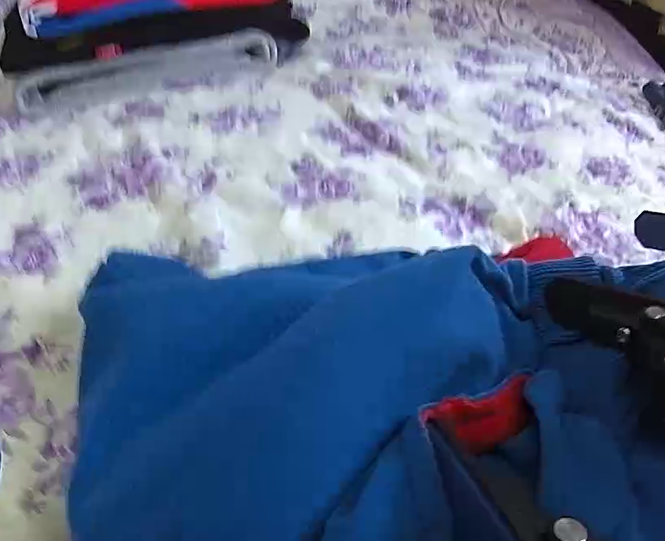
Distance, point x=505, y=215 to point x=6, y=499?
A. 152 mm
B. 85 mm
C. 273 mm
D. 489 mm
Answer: C
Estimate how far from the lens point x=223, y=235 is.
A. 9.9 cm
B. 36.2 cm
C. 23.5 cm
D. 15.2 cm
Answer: C
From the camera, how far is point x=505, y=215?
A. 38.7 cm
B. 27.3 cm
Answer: B
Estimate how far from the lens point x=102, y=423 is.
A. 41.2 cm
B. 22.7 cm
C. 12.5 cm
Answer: C
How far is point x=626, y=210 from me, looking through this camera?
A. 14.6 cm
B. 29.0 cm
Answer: B
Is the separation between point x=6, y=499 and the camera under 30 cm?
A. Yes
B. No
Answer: A
